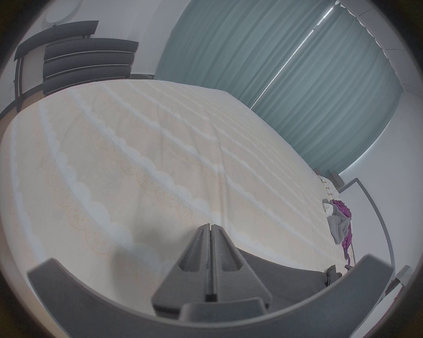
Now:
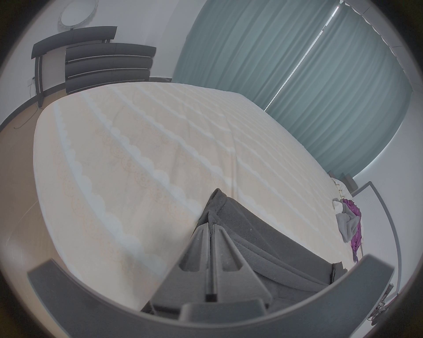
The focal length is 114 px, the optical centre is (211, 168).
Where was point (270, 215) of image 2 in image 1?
[266, 250]
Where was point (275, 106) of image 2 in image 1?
[262, 104]
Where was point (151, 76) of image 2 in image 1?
[131, 72]
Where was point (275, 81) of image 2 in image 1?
[262, 78]
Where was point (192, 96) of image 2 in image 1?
[171, 95]
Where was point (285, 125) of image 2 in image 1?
[272, 123]
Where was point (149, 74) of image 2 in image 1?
[130, 70]
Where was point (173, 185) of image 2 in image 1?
[137, 245]
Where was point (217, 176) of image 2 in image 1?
[200, 215]
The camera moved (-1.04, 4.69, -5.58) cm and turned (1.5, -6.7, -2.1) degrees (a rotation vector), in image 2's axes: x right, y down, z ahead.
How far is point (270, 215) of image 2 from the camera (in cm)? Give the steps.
Match in image 1: (266, 250)
Lens distortion: too large to triangulate
Estimated depth ≈ 18.4 cm
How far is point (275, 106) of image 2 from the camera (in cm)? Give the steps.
Match in image 1: (262, 104)
Lens distortion: too large to triangulate
Estimated depth ≈ 122.6 cm
